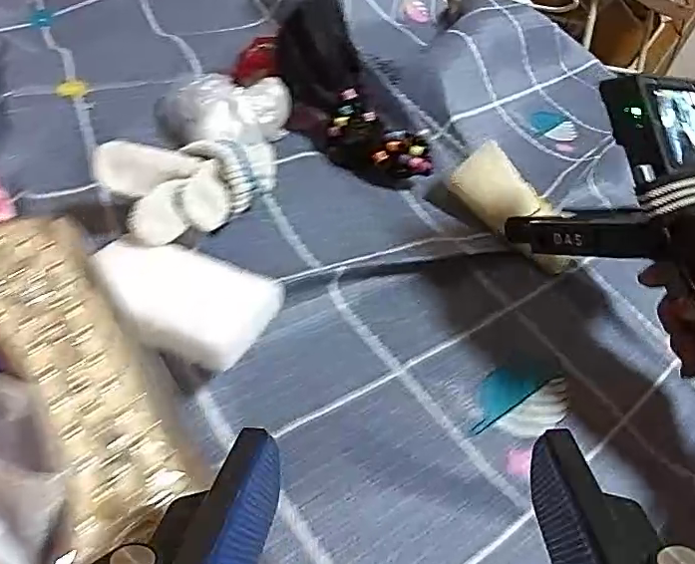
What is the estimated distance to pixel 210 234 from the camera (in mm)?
364

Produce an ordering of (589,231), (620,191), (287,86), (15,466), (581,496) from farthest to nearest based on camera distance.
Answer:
(620,191) → (287,86) → (589,231) → (15,466) → (581,496)

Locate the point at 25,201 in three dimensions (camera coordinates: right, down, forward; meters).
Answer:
(-0.193, -0.047, 0.328)

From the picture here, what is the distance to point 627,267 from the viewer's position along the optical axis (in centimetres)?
46.8

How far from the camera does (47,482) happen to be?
139mm

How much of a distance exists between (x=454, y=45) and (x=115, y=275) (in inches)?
16.06

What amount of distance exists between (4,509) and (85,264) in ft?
0.302

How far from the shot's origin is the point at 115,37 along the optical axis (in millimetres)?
497

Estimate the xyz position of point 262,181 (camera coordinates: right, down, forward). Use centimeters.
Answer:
(-5.2, -6.1, 36.8)

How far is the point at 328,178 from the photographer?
43.1 cm

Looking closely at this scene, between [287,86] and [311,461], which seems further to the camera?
[287,86]

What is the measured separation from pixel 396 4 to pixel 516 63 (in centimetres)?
15.6

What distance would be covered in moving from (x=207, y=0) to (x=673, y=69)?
2107 mm

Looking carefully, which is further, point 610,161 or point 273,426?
point 610,161

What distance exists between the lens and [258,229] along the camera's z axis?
37.8 cm

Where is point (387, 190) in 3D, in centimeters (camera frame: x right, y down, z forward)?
(2.8, -6.6, 44.0)

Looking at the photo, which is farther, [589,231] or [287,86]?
[287,86]

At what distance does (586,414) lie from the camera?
349 mm

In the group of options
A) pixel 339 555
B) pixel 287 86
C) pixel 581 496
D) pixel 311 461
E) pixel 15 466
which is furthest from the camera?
pixel 287 86

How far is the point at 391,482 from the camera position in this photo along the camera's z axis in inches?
11.31

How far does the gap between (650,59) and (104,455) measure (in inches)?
91.92

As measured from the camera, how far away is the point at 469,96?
1.779ft

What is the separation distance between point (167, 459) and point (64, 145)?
0.282 meters
